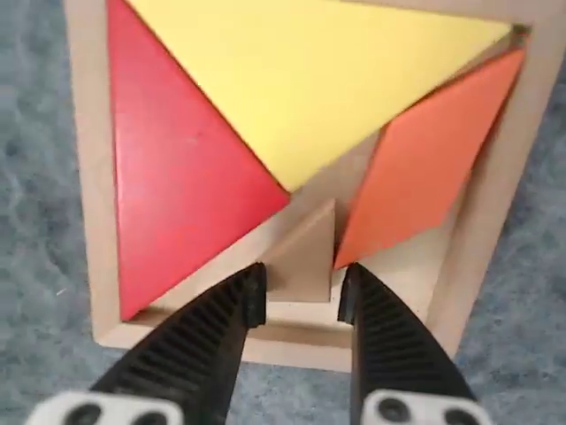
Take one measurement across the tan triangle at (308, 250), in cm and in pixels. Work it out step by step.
True size ~ 2.0 cm
Edge pixels: (270, 249), (333, 252)
Apparent size = sqrt((333 - 270)**2 + (252 - 249)**2) = 63 px
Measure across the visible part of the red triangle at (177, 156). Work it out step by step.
True size ~ 3.8 cm
Edge pixels: (114, 159), (253, 153)
Apparent size = sqrt((253 - 114)**2 + (159 - 153)**2) = 139 px
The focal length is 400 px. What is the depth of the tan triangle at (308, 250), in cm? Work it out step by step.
Distance from the camera = focal length * true size / apparent size = 400 * 2.0 / 63 = 12.7 cm
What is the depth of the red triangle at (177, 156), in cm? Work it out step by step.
Distance from the camera = focal length * true size / apparent size = 400 * 3.8 / 139 = 10.9 cm
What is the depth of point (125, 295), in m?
0.127
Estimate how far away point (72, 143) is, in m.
0.118
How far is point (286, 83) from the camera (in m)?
0.103
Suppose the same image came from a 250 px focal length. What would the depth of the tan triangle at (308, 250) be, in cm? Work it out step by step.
Distance from the camera = focal length * true size / apparent size = 250 * 2.0 / 63 = 7.9 cm
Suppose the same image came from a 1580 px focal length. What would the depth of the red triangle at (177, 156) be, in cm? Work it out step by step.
Distance from the camera = focal length * true size / apparent size = 1580 * 3.8 / 139 = 43.2 cm
